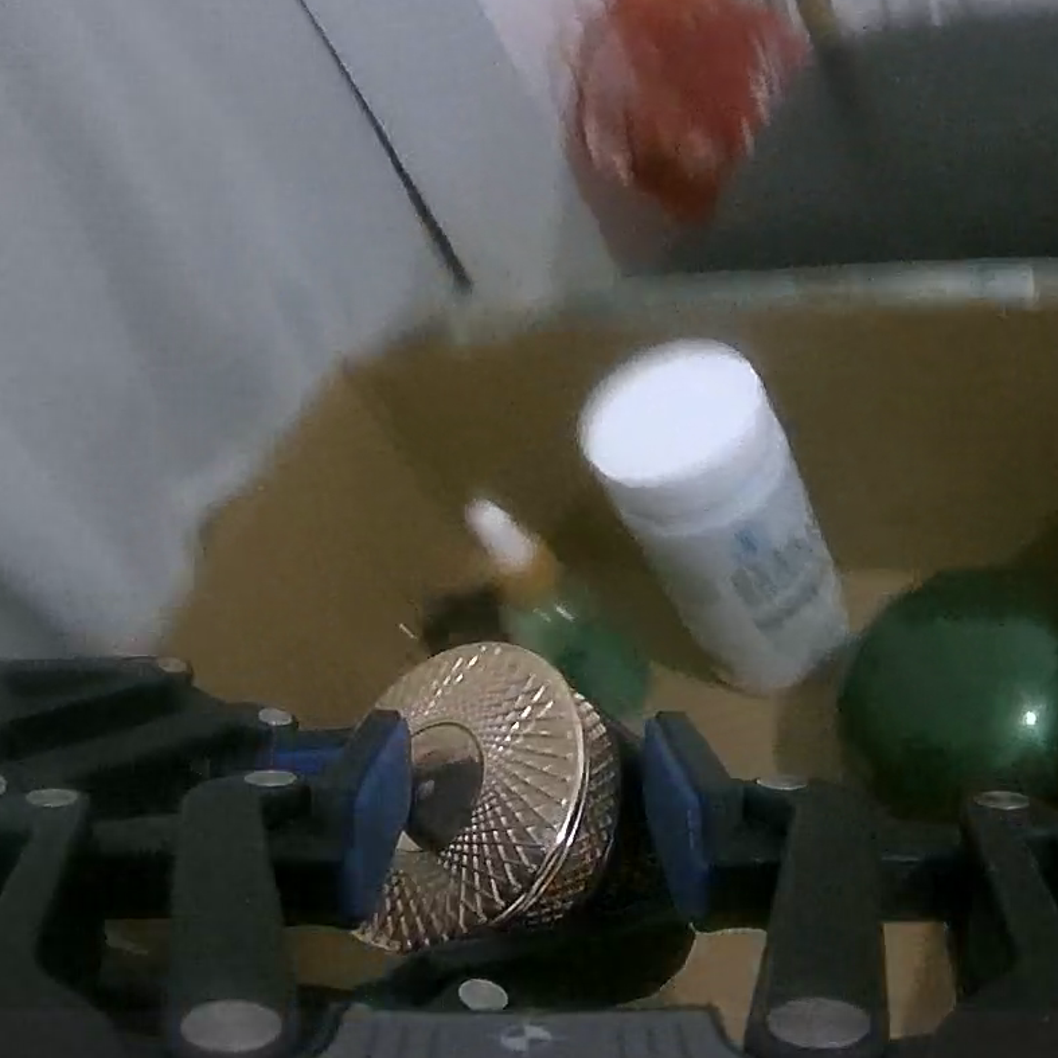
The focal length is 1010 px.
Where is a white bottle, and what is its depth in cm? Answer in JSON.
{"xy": [680, 432], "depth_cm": 25.9}
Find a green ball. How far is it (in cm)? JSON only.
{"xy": [979, 680], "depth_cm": 22.8}
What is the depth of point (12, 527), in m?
0.979
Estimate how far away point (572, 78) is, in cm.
122.2
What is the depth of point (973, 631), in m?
0.235
